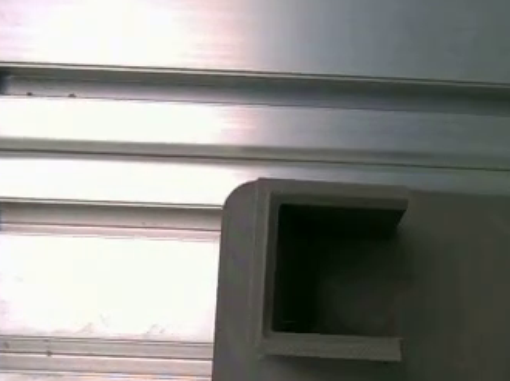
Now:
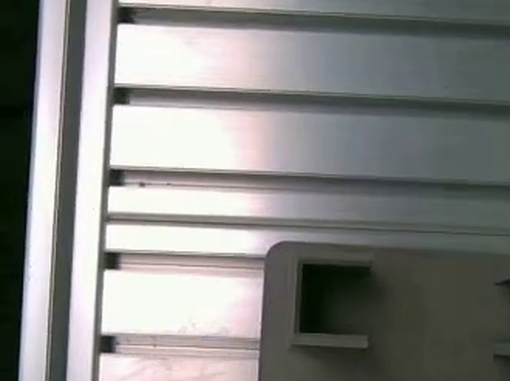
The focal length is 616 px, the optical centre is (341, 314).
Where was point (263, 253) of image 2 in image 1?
[221, 201]
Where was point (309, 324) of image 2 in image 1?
[297, 319]
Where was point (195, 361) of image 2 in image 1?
[108, 380]
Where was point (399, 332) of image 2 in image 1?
[447, 333]
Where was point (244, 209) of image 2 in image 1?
[194, 132]
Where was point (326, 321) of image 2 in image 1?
[326, 315]
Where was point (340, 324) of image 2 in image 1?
[349, 321]
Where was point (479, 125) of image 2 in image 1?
out of view
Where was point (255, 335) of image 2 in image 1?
[207, 337]
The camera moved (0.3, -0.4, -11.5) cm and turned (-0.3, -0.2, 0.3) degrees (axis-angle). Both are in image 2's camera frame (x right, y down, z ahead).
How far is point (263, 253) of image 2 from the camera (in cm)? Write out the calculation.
Match in image 1: (221, 201)
Lens distortion: small
Without the rotation = (221, 201) rotated by (0.3, 0.2, -0.3) degrees = (223, 198)
Disparity in y = 198 - 253 = -55 px
Pixels from centre = 198 - 314 = -116 px
Depth = (focal length * move down - pixels from centre * move ahead) / disparity = (616 * (-0.4) - (-116) * (-11.5)) / (-55) = (-246.4 - 1334) / (-55) = -1580.4 / (-55) = 28.7 cm
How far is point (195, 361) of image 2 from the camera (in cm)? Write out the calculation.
Match in image 1: (108, 380)
Lens distortion: small
Without the rotation = (108, 380) rotated by (0.3, 0.2, -0.3) degrees = (111, 378)
Disparity in x = 111 - 195 = -84 px
Pixels from centre = 111 - 341 = -230 px
Depth = (focal length * move right - pixels from centre * move ahead) / disparity = (616 * 0.3 - (-230) * (-11.5)) / (-84) = (184.8 - 2645) / (-84) = -2460.2 / (-84) = 29.3 cm
